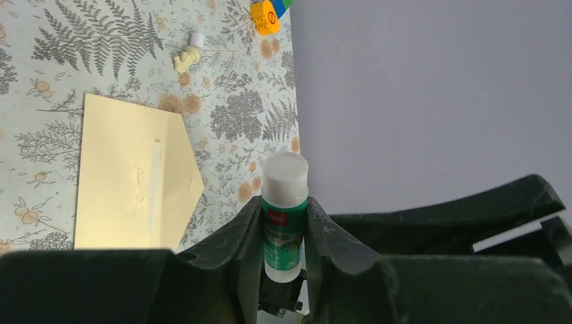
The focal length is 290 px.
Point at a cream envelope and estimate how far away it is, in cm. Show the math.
Pixel: (141, 187)
Opposite edges: (80, 170), (201, 178)
Size in the image = √((201 - 80)² + (178 - 170)²) = 121 px
Actual size ≈ 15.3 cm
Depth = focal length × actual size / size in the image = 290 × 15.3 / 121 = 36.7 cm
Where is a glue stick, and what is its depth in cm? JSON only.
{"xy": [284, 178], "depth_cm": 10.9}
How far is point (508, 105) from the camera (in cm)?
54.1
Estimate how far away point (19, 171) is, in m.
0.285
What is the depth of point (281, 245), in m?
0.132
